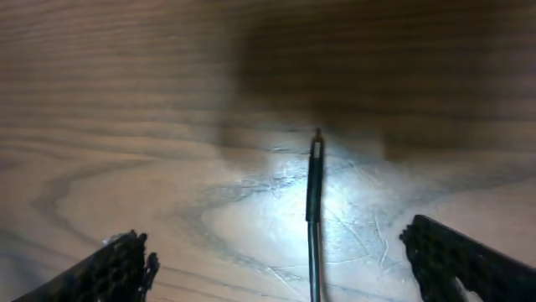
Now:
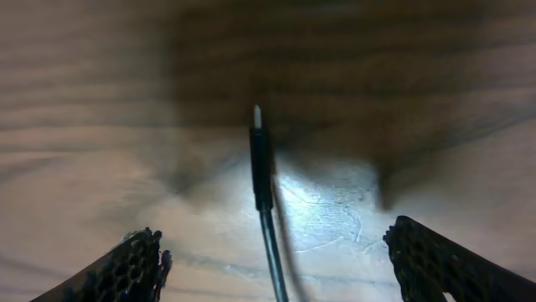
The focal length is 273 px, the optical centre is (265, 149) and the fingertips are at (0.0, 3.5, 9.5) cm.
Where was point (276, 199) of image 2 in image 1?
[319, 216]
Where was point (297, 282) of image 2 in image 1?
[326, 290]
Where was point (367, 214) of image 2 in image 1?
[392, 238]
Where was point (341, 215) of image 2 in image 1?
[371, 236]
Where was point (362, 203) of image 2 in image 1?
[389, 228]
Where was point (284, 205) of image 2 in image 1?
[324, 222]
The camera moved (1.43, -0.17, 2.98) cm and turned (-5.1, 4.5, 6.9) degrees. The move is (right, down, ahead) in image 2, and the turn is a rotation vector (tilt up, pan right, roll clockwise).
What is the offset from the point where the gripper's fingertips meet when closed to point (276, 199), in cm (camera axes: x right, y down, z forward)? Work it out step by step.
Same point in image 1: (319, 216)
Lens distortion: small
With the camera's turn undone = (319, 216) rotated by (5.1, -4.5, -6.9) degrees = (302, 185)
Parallax in x = 302 - 276 = 26 px
Pixels from centre = 302 - 265 = 37 px
Depth = (focal length * move right - pixels from centre * move ahead) / parallax = (273 * 1.43 - 37 * 2.98) / 26 = (390.39 - 110.26) / 26 = 280.13 / 26 = 10.8 cm
Right of the camera = (x - centre x) * depth / focal length = (276 - 265) * 10.8 / 273 = 0.4 cm
Down from the camera = (y - centre y) * depth / focal length = (199 - 149) * 10.8 / 273 = 2.0 cm
Offset = (right, down, depth) - fingertips = (0.4, 2.0, 10.8) - (0.0, 3.5, 9.5) = (0.4, -1.5, 1.3) cm
Would closing now pinch that exact spot? no
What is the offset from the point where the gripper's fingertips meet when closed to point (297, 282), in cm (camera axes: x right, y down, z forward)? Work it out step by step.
Same point in image 1: (326, 290)
Lens distortion: small
With the camera's turn undone = (326, 290) rotated by (5.1, -4.5, -6.9) degrees = (316, 252)
Parallax in y = 252 - 282 = -30 px
Pixels from centre = 252 - 149 = 103 px
Depth = (focal length * move down - pixels from centre * move ahead) / parallax = (273 * (-0.17) - 103 * 2.98) / (-30) = (-46.41 - 306.94) / (-30) = -353.35 / (-30) = 11.8 cm
Right of the camera = (x - centre x) * depth / focal length = (297 - 265) * 11.8 / 273 = 1.4 cm
Down from the camera = (y - centre y) * depth / focal length = (282 - 149) * 11.8 / 273 = 5.7 cm
Offset = (right, down, depth) - fingertips = (1.4, 5.7, 11.8) - (0.0, 3.5, 9.5) = (1.4, 2.2, 2.3) cm
Would closing now pinch that exact spot? no
